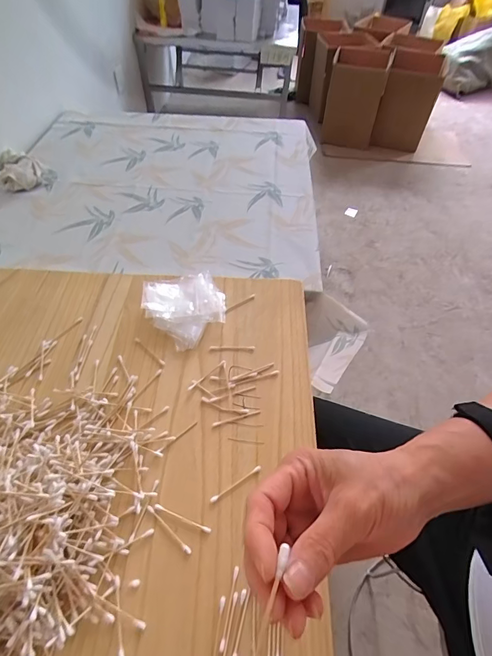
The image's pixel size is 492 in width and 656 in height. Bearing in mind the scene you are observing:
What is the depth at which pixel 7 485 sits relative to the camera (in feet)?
1.294

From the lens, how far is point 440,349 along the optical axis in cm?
116.2

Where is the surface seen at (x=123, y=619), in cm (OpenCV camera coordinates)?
(-12.2, 29.1, 37.1)

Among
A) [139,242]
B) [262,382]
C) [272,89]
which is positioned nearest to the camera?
[262,382]

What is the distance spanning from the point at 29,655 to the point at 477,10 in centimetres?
297.3

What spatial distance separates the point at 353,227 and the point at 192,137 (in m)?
0.724

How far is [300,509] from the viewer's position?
0.746ft

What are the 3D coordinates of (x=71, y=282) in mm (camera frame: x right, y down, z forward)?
(-307, -80, 652)

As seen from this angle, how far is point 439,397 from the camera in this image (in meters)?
1.036

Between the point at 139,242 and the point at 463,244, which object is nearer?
the point at 139,242

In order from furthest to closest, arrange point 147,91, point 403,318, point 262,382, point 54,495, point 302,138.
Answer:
1. point 147,91
2. point 403,318
3. point 302,138
4. point 262,382
5. point 54,495

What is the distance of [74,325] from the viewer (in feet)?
1.954

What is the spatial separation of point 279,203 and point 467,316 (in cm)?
80.0

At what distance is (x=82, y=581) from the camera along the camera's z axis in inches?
14.90

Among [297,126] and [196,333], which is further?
[297,126]

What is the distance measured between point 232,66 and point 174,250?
6.394 feet

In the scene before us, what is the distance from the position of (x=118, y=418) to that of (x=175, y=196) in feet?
1.942

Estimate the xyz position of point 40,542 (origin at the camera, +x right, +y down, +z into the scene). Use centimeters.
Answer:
(-20.8, 21.7, 37.6)

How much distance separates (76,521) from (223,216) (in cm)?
67.8

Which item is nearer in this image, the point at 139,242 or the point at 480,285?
the point at 139,242

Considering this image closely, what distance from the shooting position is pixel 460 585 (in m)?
0.378

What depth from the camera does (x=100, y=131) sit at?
3.598 feet

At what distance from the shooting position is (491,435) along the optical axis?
0.260 m
